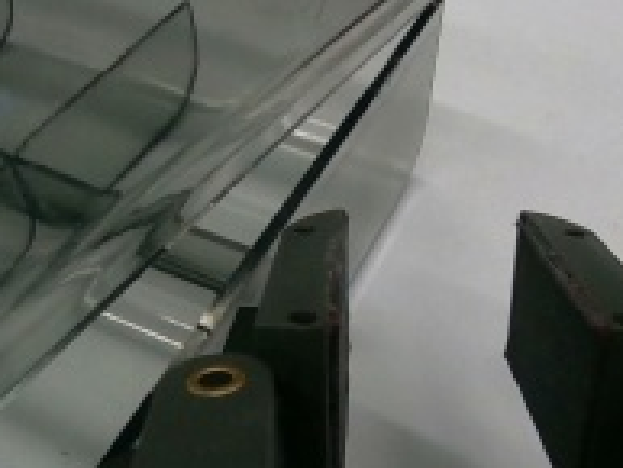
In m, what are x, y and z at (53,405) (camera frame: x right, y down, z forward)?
(-0.046, 0.031, 0.128)

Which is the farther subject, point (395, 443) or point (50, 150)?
point (50, 150)

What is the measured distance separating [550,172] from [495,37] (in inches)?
2.26

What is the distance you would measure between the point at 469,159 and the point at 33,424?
0.359 feet

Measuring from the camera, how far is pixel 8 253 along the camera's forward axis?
148 mm

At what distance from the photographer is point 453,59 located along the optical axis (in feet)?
0.64

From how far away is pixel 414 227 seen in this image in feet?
0.51

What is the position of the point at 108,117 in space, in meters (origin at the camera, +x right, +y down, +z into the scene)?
(-0.044, -0.025, 0.158)

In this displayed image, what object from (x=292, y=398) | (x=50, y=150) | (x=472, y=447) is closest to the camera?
(x=292, y=398)

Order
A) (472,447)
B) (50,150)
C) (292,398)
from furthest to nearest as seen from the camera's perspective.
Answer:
(50,150), (472,447), (292,398)

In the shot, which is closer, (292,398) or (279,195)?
(292,398)

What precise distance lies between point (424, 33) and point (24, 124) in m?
0.10

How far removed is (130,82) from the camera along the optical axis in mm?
161

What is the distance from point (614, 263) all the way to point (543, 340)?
0.043 feet

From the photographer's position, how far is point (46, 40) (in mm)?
202

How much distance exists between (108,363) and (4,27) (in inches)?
4.52

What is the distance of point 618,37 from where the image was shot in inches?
7.97

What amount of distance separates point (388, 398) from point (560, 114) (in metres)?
0.10

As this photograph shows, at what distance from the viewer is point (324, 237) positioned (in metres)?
0.09

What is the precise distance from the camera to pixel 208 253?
5.93 inches

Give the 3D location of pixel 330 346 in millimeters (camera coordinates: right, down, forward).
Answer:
(2, 12, 76)

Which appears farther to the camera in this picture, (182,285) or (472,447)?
(182,285)

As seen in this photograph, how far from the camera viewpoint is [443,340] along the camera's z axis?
135mm
